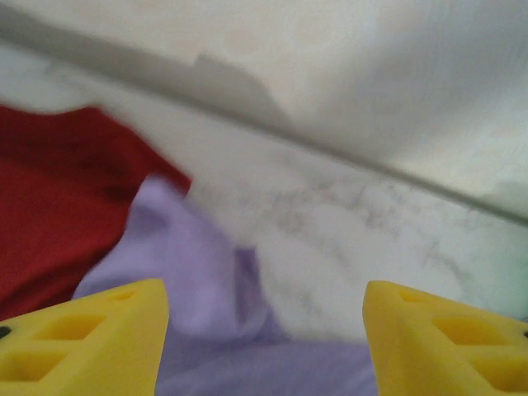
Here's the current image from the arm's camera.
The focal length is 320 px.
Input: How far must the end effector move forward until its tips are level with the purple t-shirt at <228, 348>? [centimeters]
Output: Roughly 9 cm.
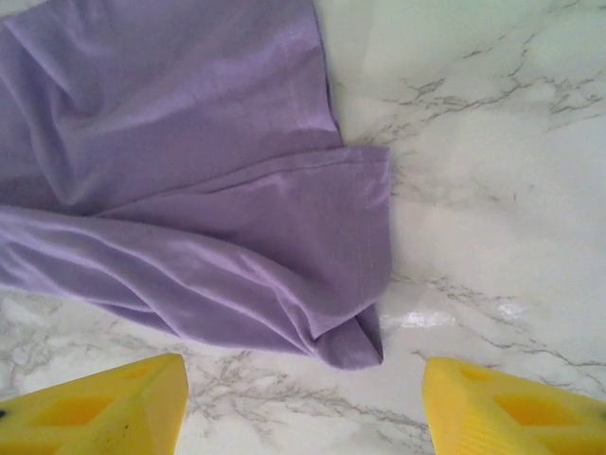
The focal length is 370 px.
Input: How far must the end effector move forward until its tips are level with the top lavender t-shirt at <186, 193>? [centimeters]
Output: Roughly 16 cm.
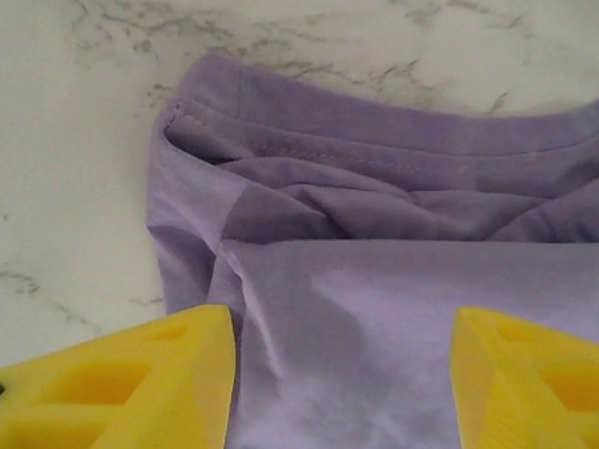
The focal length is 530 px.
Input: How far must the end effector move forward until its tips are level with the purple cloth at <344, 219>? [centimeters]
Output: Roughly 6 cm.
